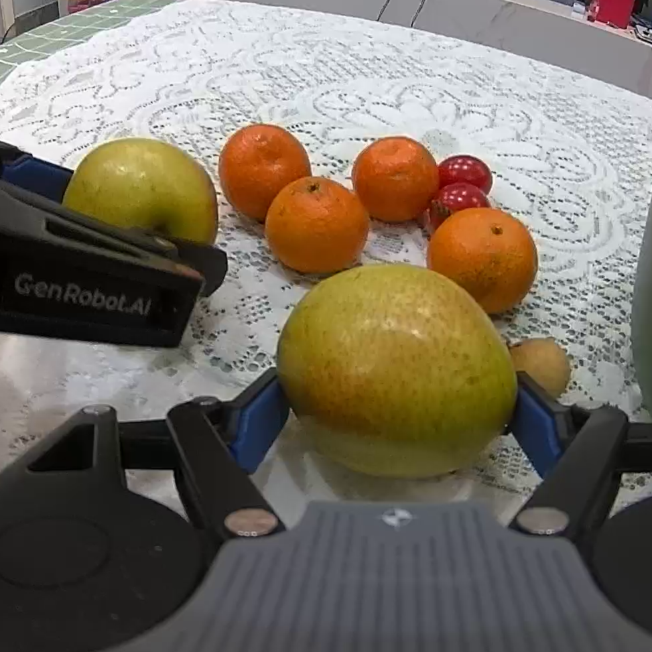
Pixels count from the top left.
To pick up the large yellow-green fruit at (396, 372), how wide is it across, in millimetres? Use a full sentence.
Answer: Width-wise, the large yellow-green fruit at (396, 372) comes in at 52 mm.
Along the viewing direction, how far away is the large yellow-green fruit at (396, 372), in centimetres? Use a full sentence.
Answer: Relative to the camera, the large yellow-green fruit at (396, 372) sits at a depth of 10.6 cm.
